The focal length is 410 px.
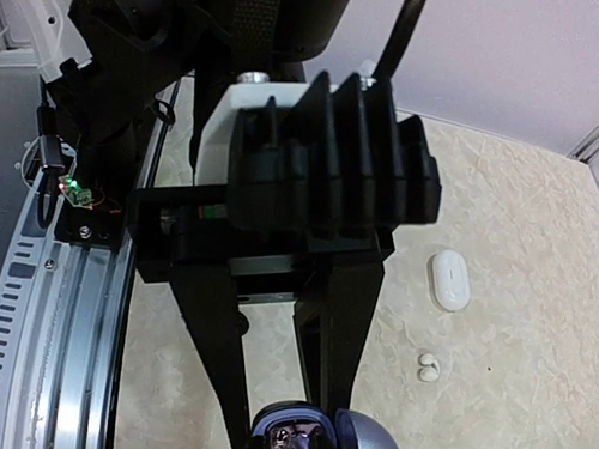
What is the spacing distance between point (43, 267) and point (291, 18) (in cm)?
32.7

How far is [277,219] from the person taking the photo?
0.063 m

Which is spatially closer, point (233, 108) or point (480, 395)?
point (233, 108)

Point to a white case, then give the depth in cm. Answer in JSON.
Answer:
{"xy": [448, 279], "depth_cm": 40.3}

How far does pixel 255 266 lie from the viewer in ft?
0.446

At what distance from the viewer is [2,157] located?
37.6 cm

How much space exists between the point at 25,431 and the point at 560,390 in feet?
1.807

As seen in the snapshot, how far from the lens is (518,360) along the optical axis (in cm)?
39.3

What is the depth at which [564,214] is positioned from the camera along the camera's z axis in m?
0.533

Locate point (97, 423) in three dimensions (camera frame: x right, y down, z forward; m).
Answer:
(-0.165, 0.162, 0.278)

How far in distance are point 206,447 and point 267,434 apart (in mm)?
226

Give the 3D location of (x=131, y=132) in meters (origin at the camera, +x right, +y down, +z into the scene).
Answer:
(-0.157, -0.088, 0.356)

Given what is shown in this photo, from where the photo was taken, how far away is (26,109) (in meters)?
0.415

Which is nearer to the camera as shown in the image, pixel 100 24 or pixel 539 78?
pixel 100 24

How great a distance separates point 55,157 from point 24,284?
142mm

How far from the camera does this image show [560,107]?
586 millimetres

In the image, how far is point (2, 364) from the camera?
0.277 meters
